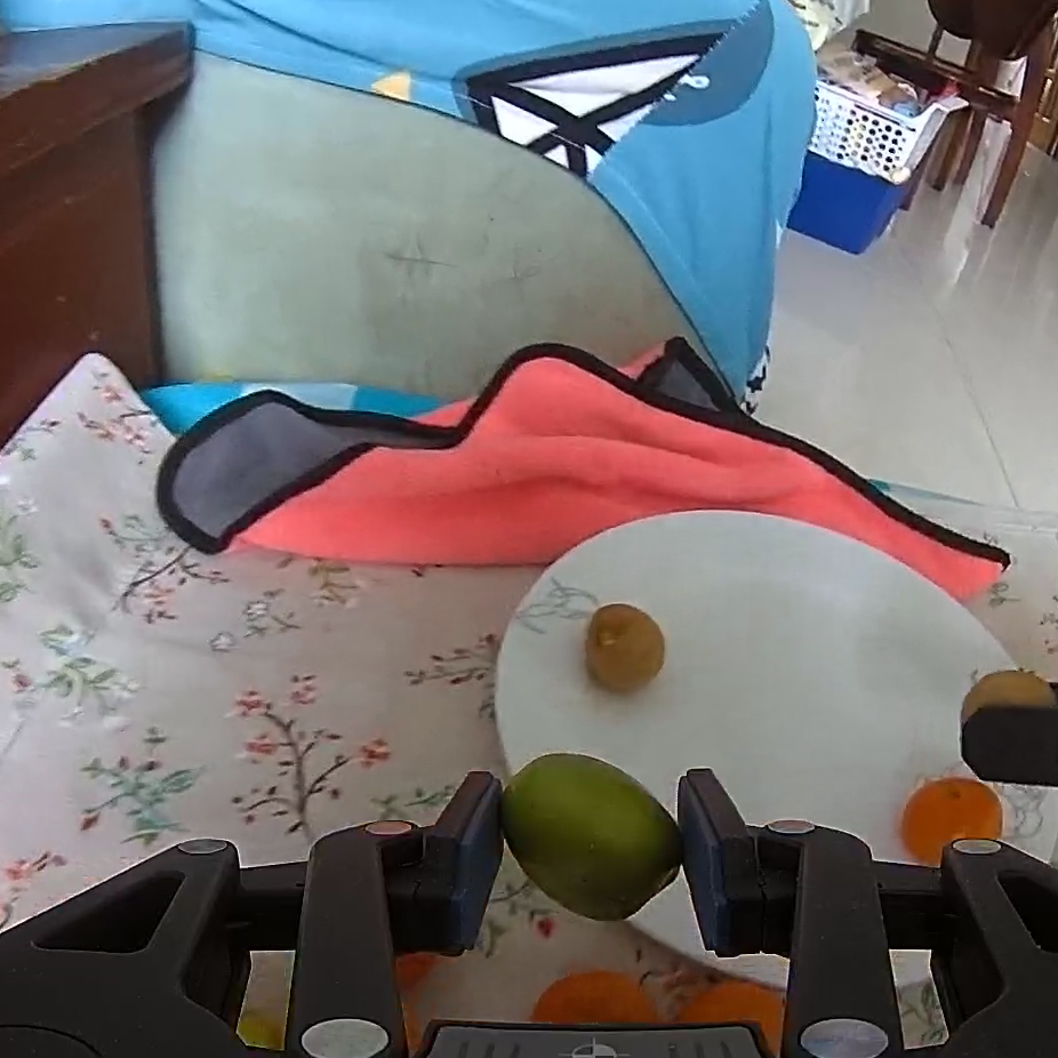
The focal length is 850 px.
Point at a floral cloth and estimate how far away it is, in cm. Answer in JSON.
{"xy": [71, 696], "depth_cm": 25.3}
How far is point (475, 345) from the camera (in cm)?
40.9
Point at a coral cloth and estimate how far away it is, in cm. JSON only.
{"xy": [567, 449], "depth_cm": 33.8}
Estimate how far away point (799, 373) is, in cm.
122.0
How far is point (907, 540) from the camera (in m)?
0.37
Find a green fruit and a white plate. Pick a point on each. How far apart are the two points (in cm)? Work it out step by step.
Green fruit: pixel (585, 831), depth ≈ 14.1 cm
White plate: pixel (820, 671), depth ≈ 31.4 cm
Difference across the image ≈ 8.7 cm
Depth difference = 31.4 − 14.1 = 17.3 cm
Straight-line distance = √(difference across the image² + depth difference²) = √(8.7² + 17.3²) = 19.4 cm
